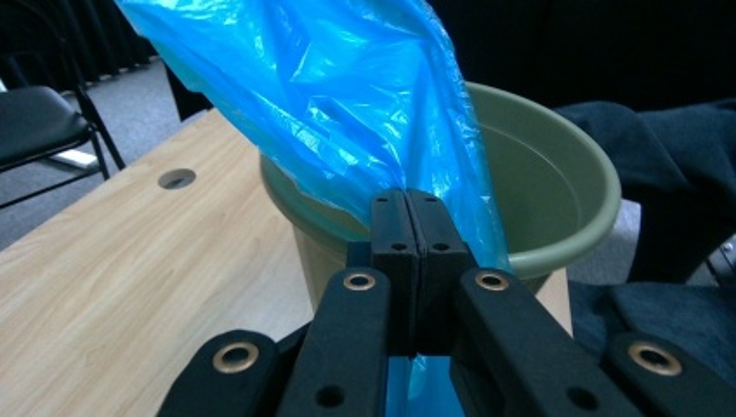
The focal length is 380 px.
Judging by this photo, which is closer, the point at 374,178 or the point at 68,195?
the point at 374,178

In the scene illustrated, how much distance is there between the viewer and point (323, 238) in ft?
0.591

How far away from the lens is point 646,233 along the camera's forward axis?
0.495 meters

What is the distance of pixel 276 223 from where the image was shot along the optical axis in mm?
466

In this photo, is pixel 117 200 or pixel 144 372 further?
pixel 117 200

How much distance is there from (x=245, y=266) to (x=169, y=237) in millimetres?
107

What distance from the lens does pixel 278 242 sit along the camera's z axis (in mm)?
440

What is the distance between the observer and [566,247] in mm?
188

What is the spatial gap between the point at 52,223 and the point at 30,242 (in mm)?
33

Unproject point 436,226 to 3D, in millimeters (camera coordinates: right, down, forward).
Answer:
(17, 4, 92)

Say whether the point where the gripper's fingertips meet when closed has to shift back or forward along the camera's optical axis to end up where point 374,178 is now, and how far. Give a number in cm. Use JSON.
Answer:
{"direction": "forward", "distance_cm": 3.1}

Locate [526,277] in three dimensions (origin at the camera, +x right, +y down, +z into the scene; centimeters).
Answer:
(7.7, 3.3, 18.2)

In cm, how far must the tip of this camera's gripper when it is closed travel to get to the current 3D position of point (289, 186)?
10.2

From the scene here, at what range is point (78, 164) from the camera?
1.461 meters

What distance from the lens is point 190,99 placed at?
150.1 centimetres

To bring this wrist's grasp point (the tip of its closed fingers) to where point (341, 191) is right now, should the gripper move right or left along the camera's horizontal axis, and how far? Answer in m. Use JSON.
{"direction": "left", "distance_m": 0.020}

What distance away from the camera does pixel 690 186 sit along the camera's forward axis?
41.1cm

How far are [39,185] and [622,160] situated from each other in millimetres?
1834

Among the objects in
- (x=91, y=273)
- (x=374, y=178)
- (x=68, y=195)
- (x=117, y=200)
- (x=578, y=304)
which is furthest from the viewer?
(x=68, y=195)

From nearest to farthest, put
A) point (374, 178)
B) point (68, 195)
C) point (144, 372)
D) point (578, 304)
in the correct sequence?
point (374, 178), point (144, 372), point (578, 304), point (68, 195)

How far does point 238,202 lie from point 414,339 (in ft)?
1.465

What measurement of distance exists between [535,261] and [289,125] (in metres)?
0.131

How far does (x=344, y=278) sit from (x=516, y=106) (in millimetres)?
285

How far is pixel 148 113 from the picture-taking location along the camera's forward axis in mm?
1897

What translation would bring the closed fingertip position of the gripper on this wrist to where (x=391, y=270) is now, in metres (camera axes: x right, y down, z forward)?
(-0.005, 0.006, -0.033)

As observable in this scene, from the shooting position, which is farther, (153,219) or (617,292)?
(153,219)

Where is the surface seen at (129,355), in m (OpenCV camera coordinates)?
(-0.209, 0.128, 0.328)
